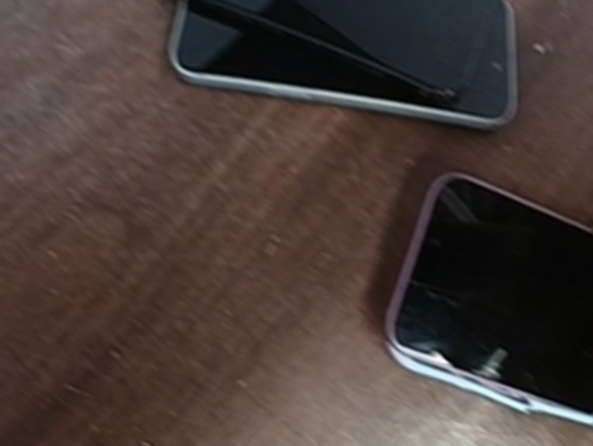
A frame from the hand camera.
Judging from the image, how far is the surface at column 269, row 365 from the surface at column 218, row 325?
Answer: 0.025 m
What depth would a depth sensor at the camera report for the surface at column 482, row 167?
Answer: 0.264 m
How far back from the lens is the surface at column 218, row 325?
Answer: 0.241 m
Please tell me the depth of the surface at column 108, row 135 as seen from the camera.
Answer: 0.254 m
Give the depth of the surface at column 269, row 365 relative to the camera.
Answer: 0.240 m
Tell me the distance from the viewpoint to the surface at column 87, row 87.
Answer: 0.258 m
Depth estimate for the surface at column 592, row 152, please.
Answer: 0.269 m
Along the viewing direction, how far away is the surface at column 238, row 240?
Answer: 0.249 m
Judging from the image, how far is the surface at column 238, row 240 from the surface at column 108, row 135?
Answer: 0.070 m
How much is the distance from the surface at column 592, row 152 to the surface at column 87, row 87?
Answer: 0.226 m
